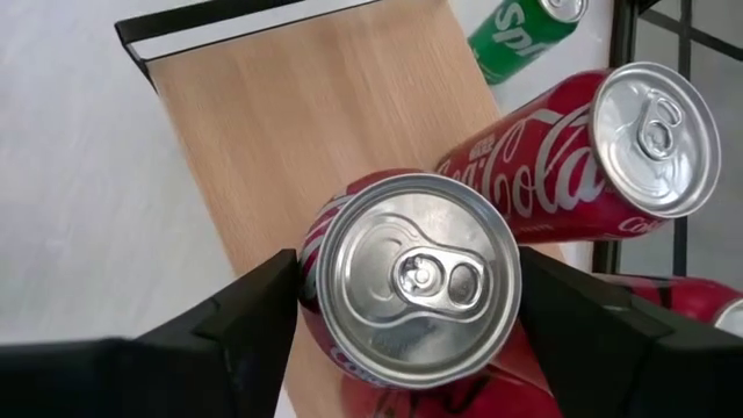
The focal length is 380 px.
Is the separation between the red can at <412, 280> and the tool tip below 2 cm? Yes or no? yes
